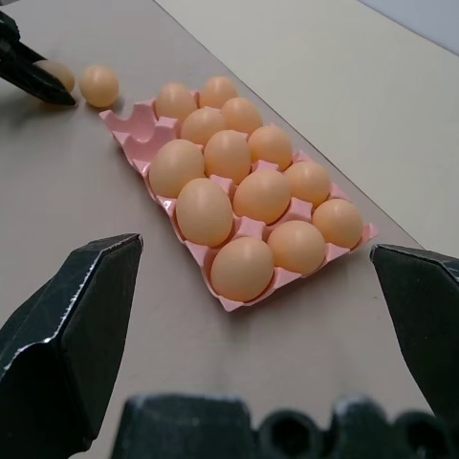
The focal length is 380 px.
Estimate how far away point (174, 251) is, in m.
0.293
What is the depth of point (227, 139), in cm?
31.0
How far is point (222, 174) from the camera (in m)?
0.306
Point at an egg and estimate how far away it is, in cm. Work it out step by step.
Location: (242, 267)
Endpoints: (210, 269), (273, 269)
Apparent span = 273 - 210 = 63 px
Real span ~ 4.1 cm
Distance = focal length * real span / apparent span = 380 * 4.1 / 63 = 24.7 cm
